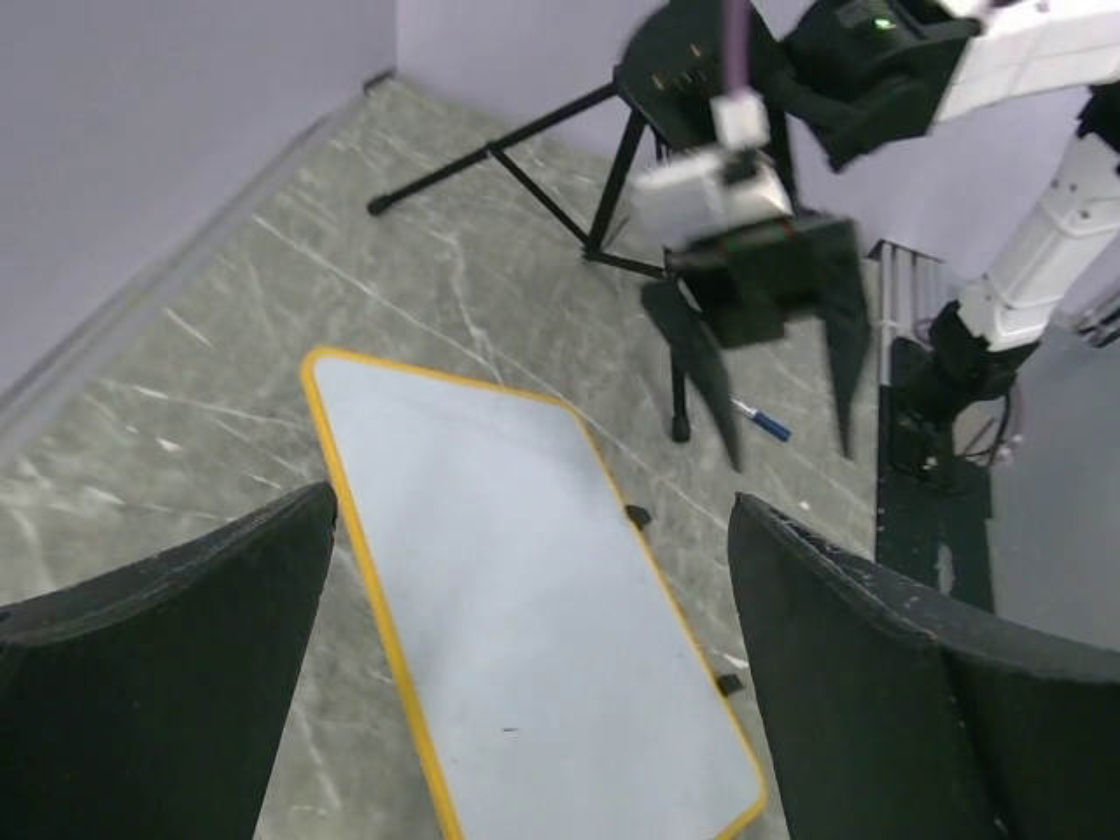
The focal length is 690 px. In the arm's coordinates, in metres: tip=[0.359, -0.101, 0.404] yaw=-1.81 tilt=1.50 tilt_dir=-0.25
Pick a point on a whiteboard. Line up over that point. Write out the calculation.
Whiteboard: pixel (569, 716)
Spot straight below the gripper: (468, 727)
Offset right in the picture ≈ 0.058 m
Offset up in the picture ≈ 0.018 m
Picture right, in the arm's axes = (cos(yaw), sin(yaw)) = (cos(-1.81), sin(-1.81)) = (-0.237, -0.972)
Picture up, in the arm's axes = (-sin(yaw), cos(yaw)) = (0.972, -0.237)
Move = offset right × picture right + offset up × picture up = 0.058 × (-0.237, -0.972) + 0.018 × (0.972, -0.237) = (0.004, -0.061) m
Goal = tip + move = (0.359, -0.101) + (0.004, -0.061) = (0.363, -0.162) m
Distance to move = √(0.004² + (-0.061)²) = 0.061 m
Already lined up (within 0.02 m)? 0.061 ≥ 0.02, so no
